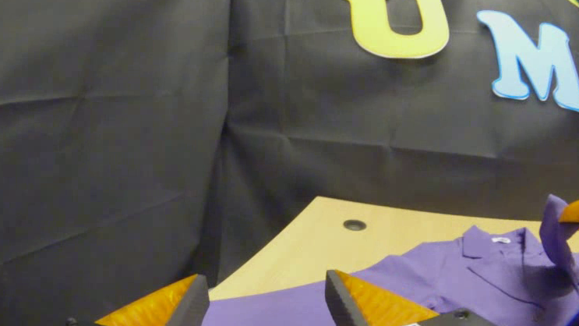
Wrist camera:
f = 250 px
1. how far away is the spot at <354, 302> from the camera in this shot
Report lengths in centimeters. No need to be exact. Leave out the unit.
9
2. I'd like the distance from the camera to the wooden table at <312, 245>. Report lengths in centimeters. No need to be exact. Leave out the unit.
46
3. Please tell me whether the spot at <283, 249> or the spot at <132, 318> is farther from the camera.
spot at <283, 249>
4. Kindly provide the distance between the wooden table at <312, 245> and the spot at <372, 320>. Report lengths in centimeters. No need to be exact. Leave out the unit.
40
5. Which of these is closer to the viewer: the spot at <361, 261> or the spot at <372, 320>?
spot at <372, 320>
